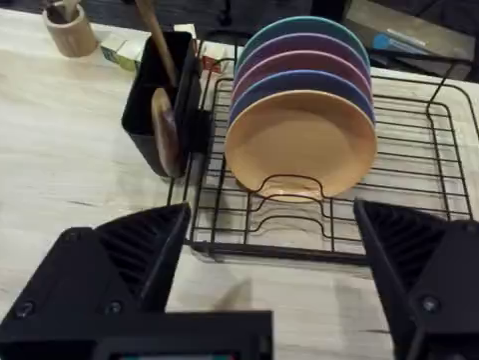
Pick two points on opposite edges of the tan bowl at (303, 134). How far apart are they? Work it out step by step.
Physical size: about 17.4 cm
Opposite edges: (226, 157), (374, 133)
Apparent size = sqrt((374 - 226)^2 + (157 - 133)^2) = 150 px
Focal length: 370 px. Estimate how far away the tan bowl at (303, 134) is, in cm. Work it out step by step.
Distance = focal length * physical size / apparent size = 370 * 17.4 / 150 = 42.9 cm
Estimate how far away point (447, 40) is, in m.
1.780
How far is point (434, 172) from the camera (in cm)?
54.5
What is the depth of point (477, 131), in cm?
58.1
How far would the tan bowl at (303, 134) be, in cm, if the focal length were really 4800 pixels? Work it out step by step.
Distance = focal length * physical size / apparent size = 4800 * 17.4 / 150 = 556.8 cm
